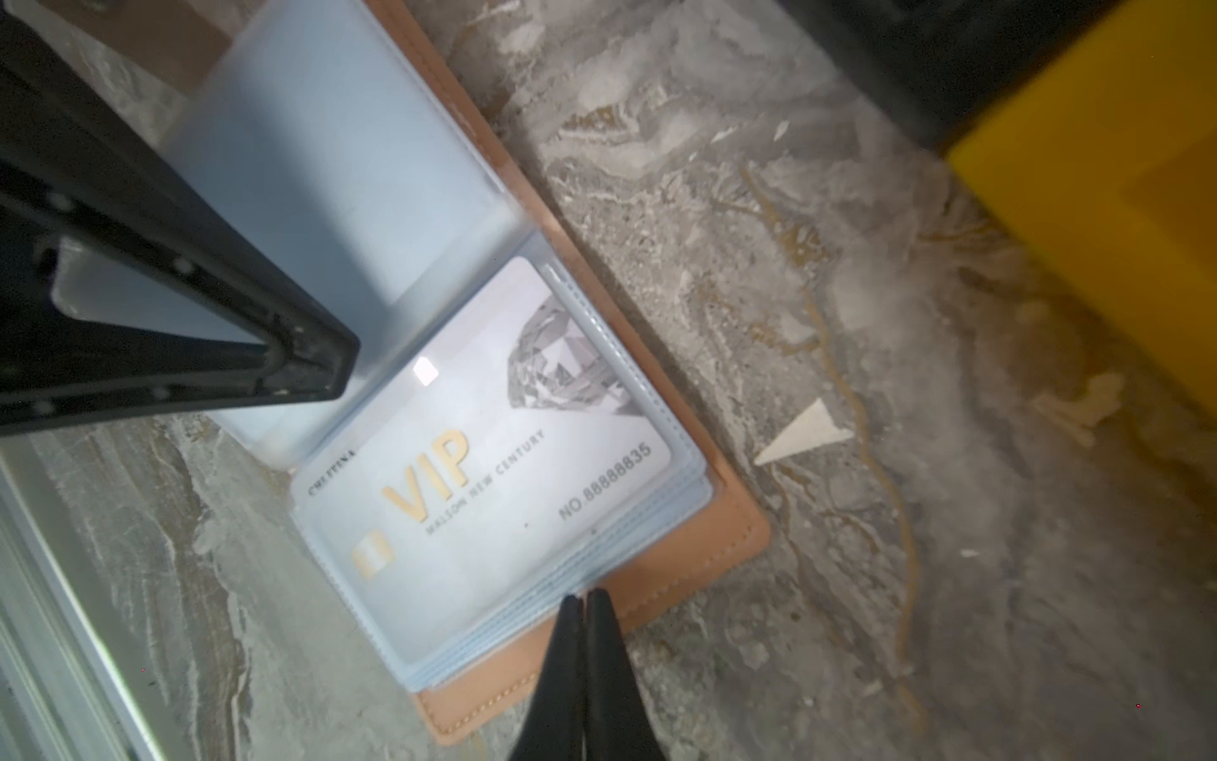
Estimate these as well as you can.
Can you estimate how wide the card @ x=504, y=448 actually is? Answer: It measures about 6cm.
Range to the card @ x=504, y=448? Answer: I'd estimate 10cm.
